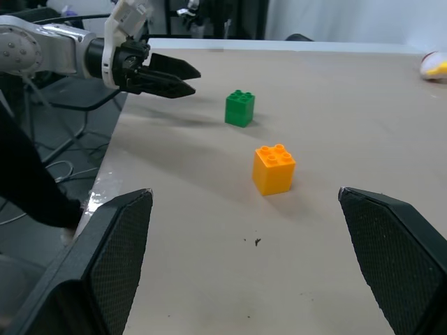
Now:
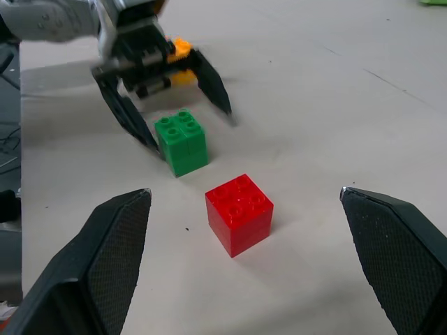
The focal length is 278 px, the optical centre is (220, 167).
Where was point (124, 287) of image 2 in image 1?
on the gripper
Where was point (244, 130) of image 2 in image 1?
[332, 298]
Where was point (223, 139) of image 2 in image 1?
[302, 302]
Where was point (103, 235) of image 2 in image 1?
on the gripper
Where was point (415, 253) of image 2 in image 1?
on the gripper
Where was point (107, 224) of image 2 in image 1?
on the gripper
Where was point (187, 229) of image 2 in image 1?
out of view
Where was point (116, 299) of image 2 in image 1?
on the gripper
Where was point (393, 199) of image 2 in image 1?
on the gripper
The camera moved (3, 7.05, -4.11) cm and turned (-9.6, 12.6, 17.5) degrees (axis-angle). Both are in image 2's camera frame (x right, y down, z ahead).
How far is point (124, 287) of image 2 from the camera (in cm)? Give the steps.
Same point in image 1: it moves with the camera, so can't triangulate
Depth by eye ≈ 7.4 cm
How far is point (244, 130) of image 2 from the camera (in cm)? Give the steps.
Same point in image 1: (332, 298)
Lens distortion: small
Without the rotation = (332, 298) rotated by (9.6, -12.6, -17.5) degrees = (286, 213)
Shift in y = 213 - 130 = 83 px
Pixels from centre = 213 - 167 = 46 px
Depth = (focal length × move down - pixels from centre × move ahead) / shift = (278 × 7.05 - 46 × (-4.11)) / 83 = (1959.9 - (-189.06)) / 83 = 2148.96 / 83 = 25.9 cm
